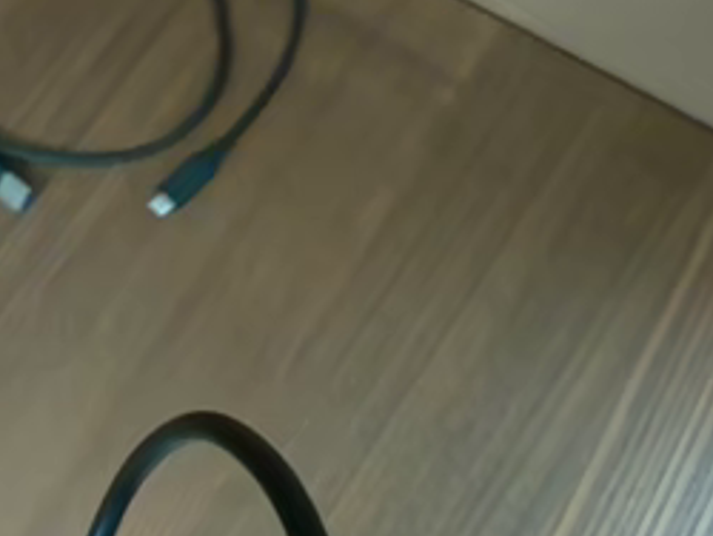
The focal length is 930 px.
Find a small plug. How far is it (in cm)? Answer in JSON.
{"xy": [195, 172], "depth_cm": 38.3}
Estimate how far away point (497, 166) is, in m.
0.391
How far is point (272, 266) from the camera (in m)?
0.379
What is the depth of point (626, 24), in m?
0.367
